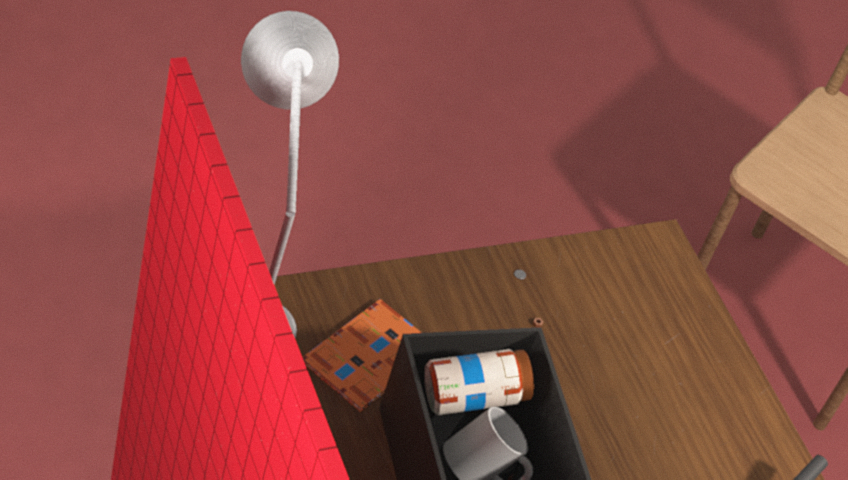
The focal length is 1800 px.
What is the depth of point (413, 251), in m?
3.891
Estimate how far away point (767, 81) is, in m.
4.527
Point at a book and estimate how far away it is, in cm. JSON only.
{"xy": [360, 354], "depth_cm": 259.5}
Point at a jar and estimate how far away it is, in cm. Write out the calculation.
Location: (478, 381)
Opposite edges: (426, 388), (531, 373)
Apparent size = √((531 − 426)² + (388 − 373)²) = 106 px
Real size ≈ 14.1 cm
Distance = focal length × real size / apparent size = 1800 × 14.1 / 106 = 239.4 cm
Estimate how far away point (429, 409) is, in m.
2.563
